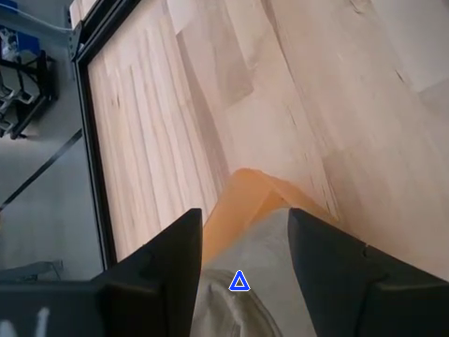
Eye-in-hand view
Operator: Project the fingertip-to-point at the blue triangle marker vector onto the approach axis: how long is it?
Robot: about 0.094m
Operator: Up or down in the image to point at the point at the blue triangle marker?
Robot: down
